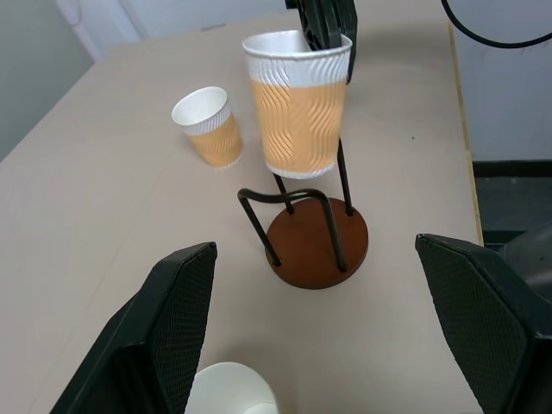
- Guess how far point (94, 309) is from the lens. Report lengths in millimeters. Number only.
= 361
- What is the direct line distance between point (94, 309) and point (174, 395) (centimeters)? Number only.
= 34.7
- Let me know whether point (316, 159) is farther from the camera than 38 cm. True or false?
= False.
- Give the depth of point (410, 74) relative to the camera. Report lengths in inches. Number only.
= 17.4
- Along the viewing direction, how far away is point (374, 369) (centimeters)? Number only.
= 26.4
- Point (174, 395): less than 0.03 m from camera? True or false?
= False.
